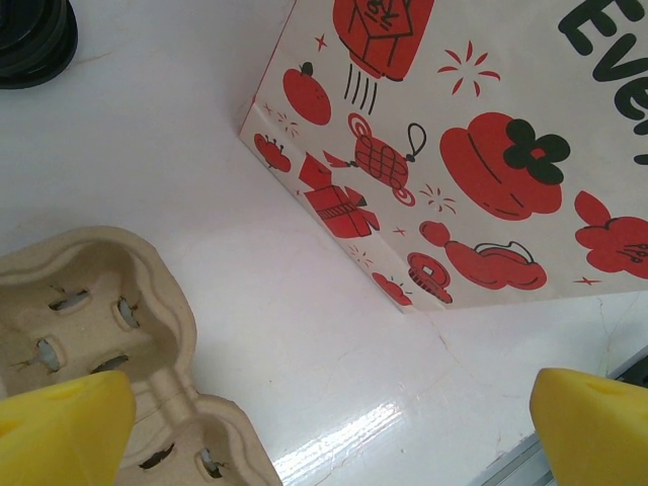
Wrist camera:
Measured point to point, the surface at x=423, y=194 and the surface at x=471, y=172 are 3.8 centimetres apart.
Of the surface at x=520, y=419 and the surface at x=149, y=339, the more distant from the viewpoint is the surface at x=520, y=419.
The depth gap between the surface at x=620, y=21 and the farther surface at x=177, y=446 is 13.2 centimetres.
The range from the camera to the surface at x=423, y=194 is 22.1 centimetres.
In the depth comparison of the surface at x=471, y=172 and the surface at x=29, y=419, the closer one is the surface at x=29, y=419.
